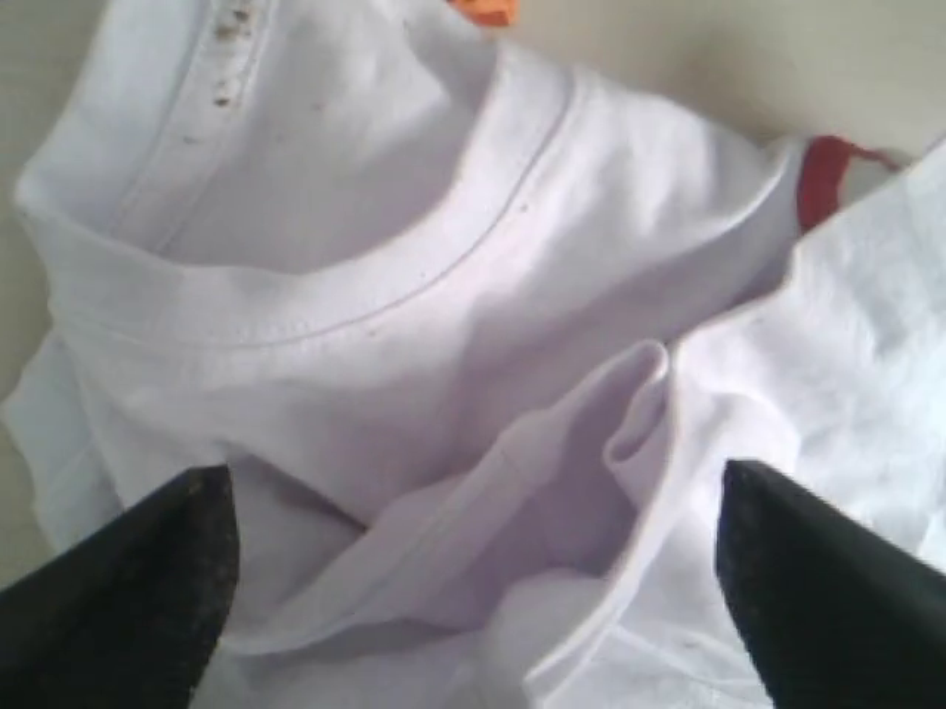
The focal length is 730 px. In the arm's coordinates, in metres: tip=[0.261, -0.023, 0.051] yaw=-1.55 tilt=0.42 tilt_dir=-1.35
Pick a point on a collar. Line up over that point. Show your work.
Collar: pixel (368, 296)
Spot straight below the gripper: (398, 419)
Offset right in the image ≈ -0.007 m
Offset up in the image ≈ 0.030 m
Image right, in the arm's axes = (cos(yaw), sin(yaw)) = (cos(-1.55), sin(-1.55)) = (0.021, -1.000)
Image up, in the arm's axes = (-sin(yaw), cos(yaw)) = (1.000, 0.021)
Move = offset right * image right + offset up * image up = -0.007 * (0.021, -1.000) + 0.030 * (1.000, 0.021) = (0.030, 0.008) m
Goal = tip + move = (0.261, -0.023) + (0.030, 0.008) = (0.291, -0.015) m
Distance to move = sqrt(0.030^2 + 0.008^2) = 0.031 m
Lined up before the move (within 0.02 m)? 0.031 >= 0.02, so no
